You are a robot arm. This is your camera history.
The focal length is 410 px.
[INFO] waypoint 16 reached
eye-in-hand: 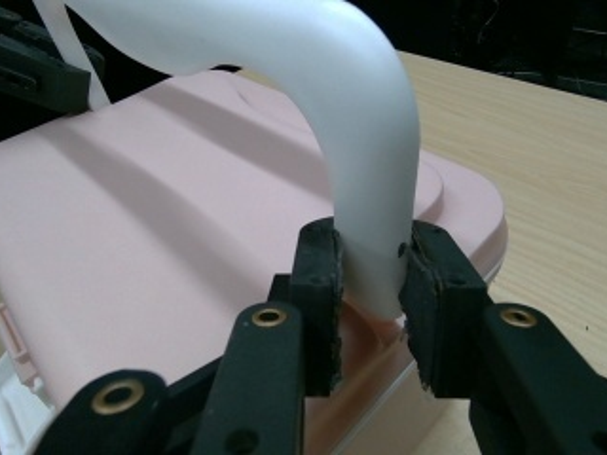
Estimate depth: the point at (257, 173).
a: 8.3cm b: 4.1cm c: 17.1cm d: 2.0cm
c: 17.1cm
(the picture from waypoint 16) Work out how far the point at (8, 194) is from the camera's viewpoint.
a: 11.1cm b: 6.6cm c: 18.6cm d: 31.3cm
c: 18.6cm
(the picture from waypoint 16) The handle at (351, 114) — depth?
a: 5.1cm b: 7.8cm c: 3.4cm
b: 7.8cm
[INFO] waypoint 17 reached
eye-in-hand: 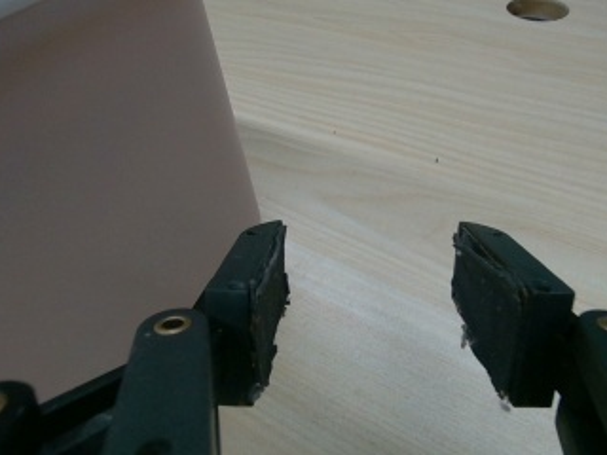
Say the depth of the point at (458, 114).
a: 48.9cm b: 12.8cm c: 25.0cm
c: 25.0cm
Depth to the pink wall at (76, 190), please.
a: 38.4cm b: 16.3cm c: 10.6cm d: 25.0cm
c: 10.6cm
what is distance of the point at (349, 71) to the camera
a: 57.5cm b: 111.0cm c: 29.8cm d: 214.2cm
c: 29.8cm
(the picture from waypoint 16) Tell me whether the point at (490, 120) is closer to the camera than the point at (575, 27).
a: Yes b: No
a: Yes
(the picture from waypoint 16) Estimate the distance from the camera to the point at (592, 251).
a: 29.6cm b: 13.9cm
a: 29.6cm
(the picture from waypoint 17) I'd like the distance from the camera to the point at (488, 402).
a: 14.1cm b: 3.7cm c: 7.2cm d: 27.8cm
a: 14.1cm
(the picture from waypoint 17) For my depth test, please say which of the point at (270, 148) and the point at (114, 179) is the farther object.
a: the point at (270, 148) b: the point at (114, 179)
a: the point at (270, 148)
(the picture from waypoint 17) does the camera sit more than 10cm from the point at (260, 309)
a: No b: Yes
a: No
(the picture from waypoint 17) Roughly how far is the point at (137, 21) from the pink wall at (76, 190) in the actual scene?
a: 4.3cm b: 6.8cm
a: 4.3cm
